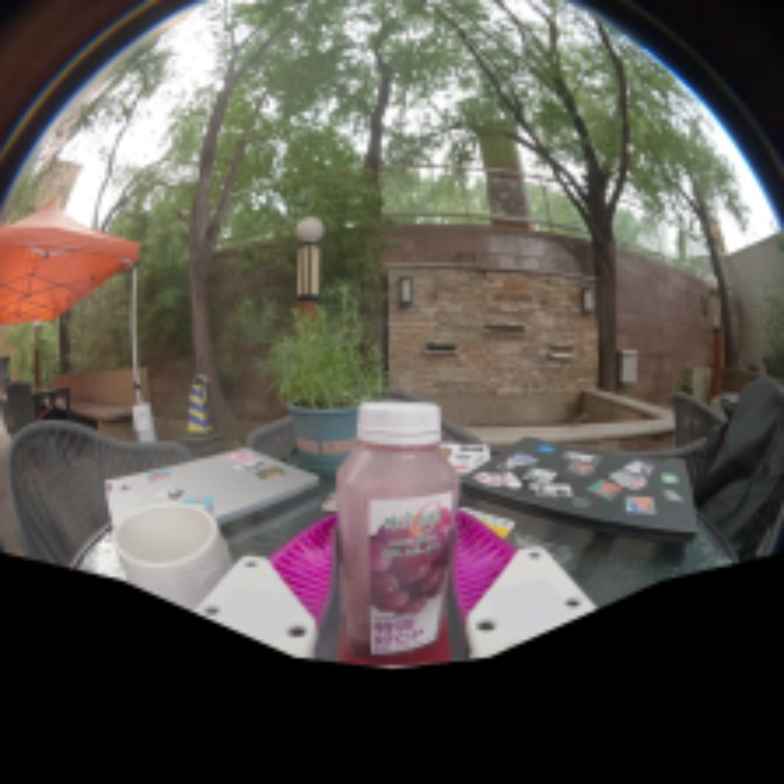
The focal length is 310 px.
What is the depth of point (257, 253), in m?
2.54
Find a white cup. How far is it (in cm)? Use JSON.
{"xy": [187, 561], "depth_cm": 12.0}
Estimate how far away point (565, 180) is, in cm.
252.8
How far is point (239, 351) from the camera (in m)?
2.81
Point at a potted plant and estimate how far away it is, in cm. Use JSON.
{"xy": [327, 362], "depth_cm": 47.0}
